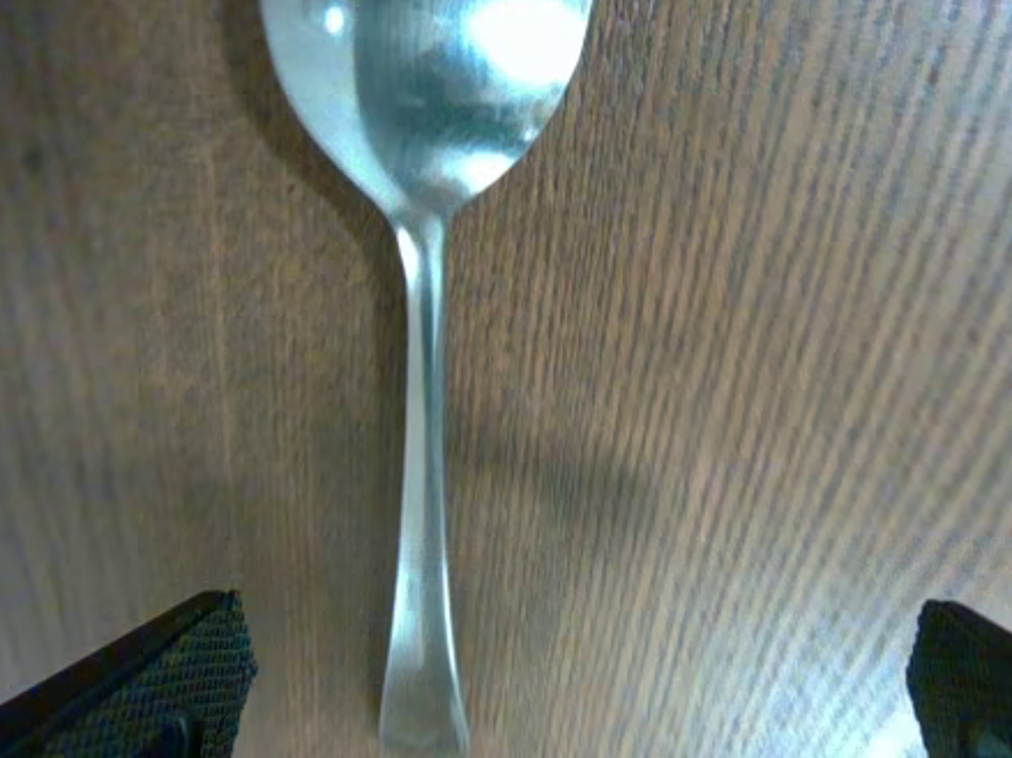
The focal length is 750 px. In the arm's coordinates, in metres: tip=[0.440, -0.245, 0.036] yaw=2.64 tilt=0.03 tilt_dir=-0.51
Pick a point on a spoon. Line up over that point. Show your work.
Spoon: pixel (425, 35)
Where the gripper would land: (580, 460)
Error right in the image ≈ -0.021 m
Error up in the image ≈ 0.069 m
Image right, in the arm's axes = (cos(yaw), sin(yaw)) = (cos(2.64), sin(2.64)) = (-0.877, 0.481)
Image up, in the arm's axes = (-sin(yaw), cos(yaw)) = (-0.481, -0.877)
Move = error right × image right + error up × image up = -0.021 × (-0.877, 0.481) + 0.069 × (-0.481, -0.877) = (-0.015, -0.071) m
New position = tip + move = (0.440, -0.245) + (-0.015, -0.071) = (0.425, -0.316) m
Length of the move = √((-0.015)² + (-0.071)²) = 0.073 m
Already lined up (within 0.02 m)? 0.073 ≥ 0.02, so no
